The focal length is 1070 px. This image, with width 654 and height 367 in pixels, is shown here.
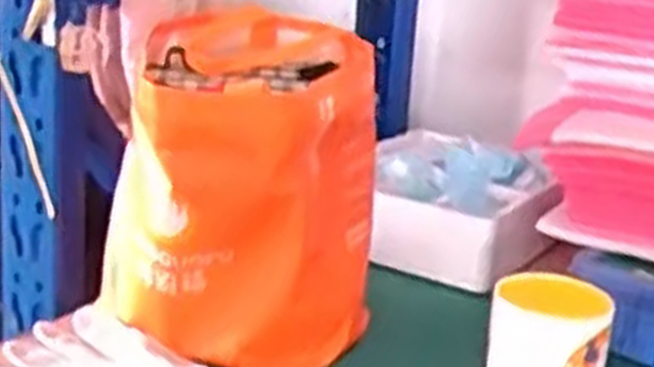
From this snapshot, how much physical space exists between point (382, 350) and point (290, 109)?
38.9 cm

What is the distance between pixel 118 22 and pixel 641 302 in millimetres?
489

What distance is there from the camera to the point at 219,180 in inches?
29.24

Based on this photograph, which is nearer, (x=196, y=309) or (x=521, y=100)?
(x=196, y=309)

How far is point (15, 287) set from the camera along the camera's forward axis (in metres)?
0.940

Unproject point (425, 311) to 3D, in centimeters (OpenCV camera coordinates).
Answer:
(9.5, 12.3, 104.6)

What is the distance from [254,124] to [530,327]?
0.236 meters

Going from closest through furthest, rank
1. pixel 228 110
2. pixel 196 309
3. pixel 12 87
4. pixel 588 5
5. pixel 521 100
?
pixel 228 110, pixel 196 309, pixel 12 87, pixel 588 5, pixel 521 100

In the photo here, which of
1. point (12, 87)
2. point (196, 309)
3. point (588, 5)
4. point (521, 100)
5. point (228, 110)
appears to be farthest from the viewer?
point (521, 100)

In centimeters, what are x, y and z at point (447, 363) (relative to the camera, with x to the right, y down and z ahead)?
(11.6, 17.3, 104.7)

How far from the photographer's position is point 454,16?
129.1cm

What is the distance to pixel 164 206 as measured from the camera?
0.757 metres

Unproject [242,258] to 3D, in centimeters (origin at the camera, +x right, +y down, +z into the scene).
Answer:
(-6.1, 5.4, 77.4)

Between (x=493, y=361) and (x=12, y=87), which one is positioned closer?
(x=493, y=361)

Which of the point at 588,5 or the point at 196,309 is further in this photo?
the point at 588,5

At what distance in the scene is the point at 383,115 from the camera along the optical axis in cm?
131.9

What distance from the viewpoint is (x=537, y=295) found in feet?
2.513

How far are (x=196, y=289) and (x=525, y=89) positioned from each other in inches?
23.86

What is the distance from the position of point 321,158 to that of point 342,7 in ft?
2.031

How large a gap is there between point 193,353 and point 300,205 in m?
0.145

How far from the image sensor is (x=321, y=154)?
78.5 cm

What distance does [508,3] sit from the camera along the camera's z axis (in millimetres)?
1249

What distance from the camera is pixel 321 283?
81.5 centimetres
